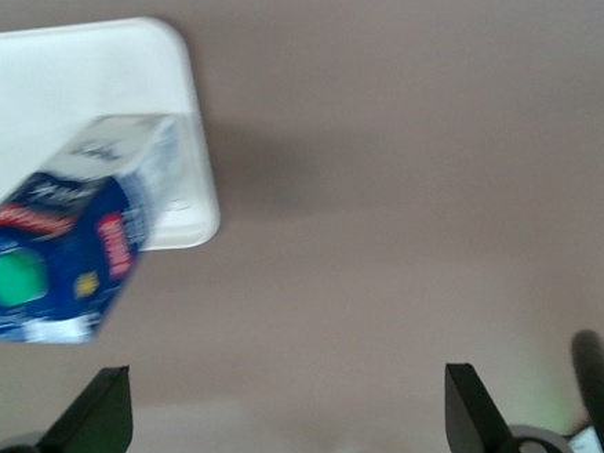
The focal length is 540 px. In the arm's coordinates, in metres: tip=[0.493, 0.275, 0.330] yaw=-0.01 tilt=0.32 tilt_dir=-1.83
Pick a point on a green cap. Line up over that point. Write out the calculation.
Green cap: pixel (14, 276)
Where the gripper would land: (337, 89)
Offset right in the picture ≈ -0.176 m
Offset up in the picture ≈ -0.055 m
Picture right, in the arm's axes = (cos(yaw), sin(yaw)) = (cos(-0.01), sin(-0.01)) = (1.000, -0.010)
Picture up, in the arm's axes = (-sin(yaw), cos(yaw)) = (0.010, 1.000)
Move = offset right × picture right + offset up × picture up = -0.176 × (1.000, -0.010) + (-0.055) × (0.010, 1.000) = (-0.177, -0.053) m
Target = tip + move = (0.493, 0.275) + (-0.177, -0.053) = (0.316, 0.222) m
Length of the move = √((-0.177)² + (-0.053)²) = 0.185 m
Lined up to begin with (within 0.02 m)? 0.185 ≥ 0.02, so no
